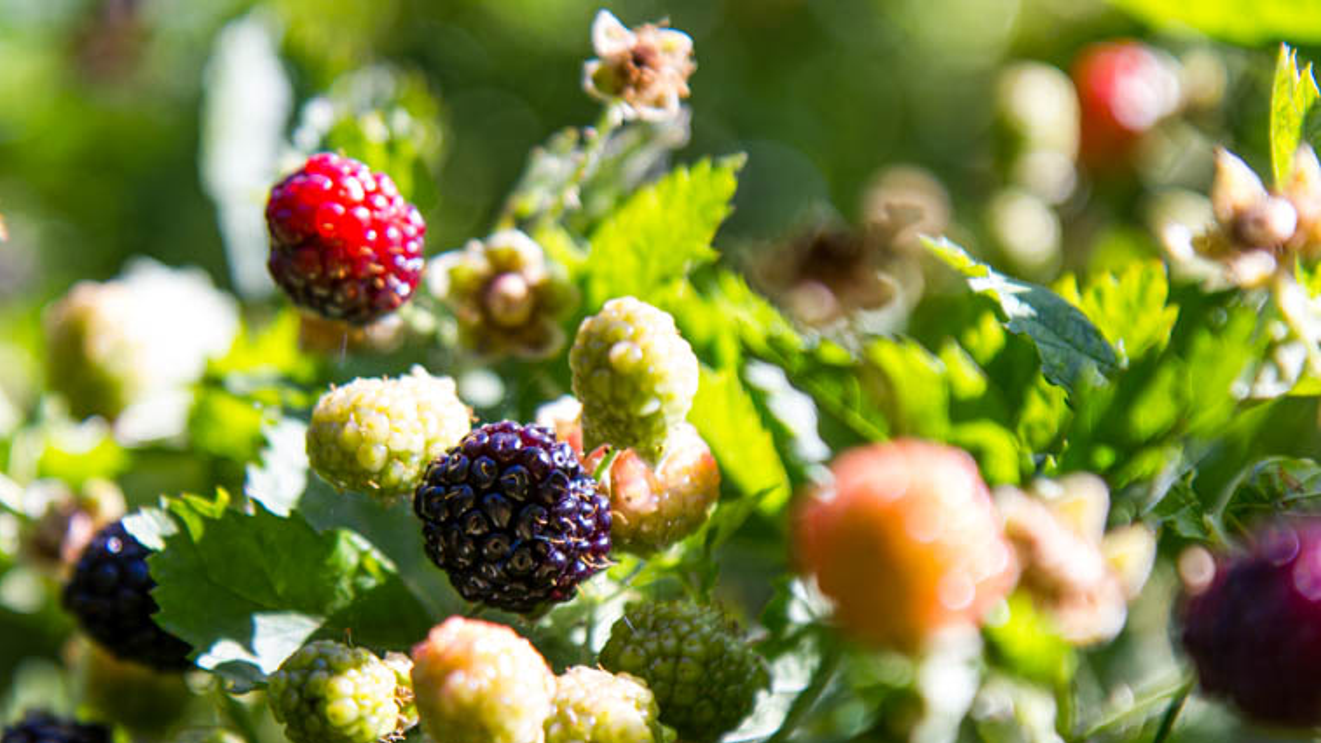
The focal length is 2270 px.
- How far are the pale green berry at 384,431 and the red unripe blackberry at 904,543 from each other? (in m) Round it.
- ~0.05 m.
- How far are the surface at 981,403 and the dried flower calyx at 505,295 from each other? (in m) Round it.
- ~0.04 m.
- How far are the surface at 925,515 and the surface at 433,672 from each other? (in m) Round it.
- ~0.04 m.
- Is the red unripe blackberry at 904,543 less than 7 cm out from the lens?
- Nope.
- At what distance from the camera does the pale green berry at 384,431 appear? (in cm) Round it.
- ~18 cm.
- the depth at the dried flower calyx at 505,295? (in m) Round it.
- ~0.20 m.
